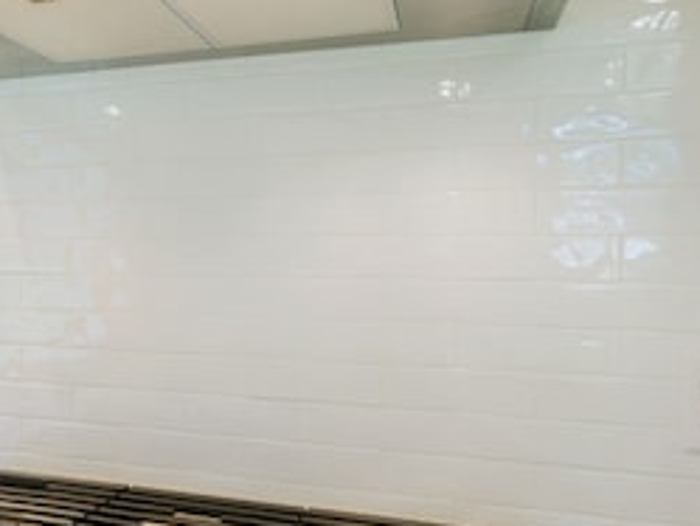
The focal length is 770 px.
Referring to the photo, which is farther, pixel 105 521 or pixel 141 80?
pixel 141 80

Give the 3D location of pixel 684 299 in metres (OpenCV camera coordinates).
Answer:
(0.42, 0.05, 1.16)

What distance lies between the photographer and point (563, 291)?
1183 mm

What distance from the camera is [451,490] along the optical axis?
1.19 metres

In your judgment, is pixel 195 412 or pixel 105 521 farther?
pixel 195 412

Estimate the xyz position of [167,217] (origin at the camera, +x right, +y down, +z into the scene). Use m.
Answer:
(-0.32, -0.08, 1.27)

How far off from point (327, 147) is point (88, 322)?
507 millimetres

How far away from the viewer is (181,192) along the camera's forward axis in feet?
4.15

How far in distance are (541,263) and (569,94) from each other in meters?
0.24

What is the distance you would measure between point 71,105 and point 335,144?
1.57 ft

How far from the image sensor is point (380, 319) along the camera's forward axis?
1.21m

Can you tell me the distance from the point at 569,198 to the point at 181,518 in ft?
2.33

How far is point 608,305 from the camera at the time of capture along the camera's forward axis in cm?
117

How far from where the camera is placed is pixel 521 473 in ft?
3.89

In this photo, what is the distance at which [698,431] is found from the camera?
1.16 meters

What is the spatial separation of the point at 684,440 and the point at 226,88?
0.82 meters

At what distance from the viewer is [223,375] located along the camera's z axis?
49.3 inches

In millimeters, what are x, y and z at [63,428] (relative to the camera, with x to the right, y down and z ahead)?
(-513, 296, 1279)

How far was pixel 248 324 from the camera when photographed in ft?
4.09

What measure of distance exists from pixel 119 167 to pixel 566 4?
2.33 ft
